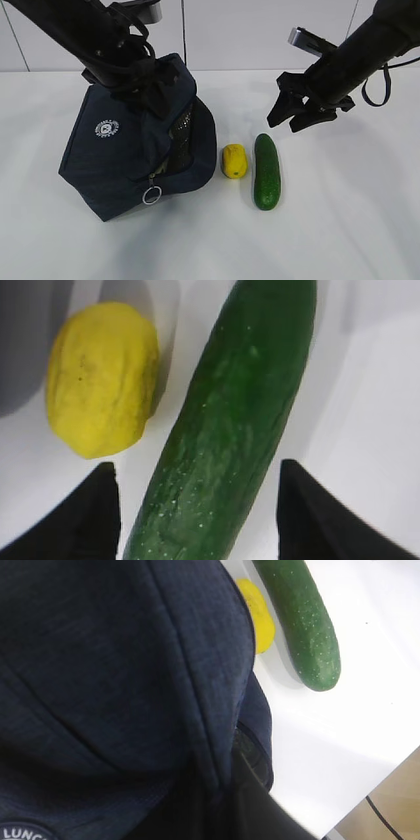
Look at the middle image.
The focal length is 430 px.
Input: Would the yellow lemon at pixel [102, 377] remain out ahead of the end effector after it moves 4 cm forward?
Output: yep
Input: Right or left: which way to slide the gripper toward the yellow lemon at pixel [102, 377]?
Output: left
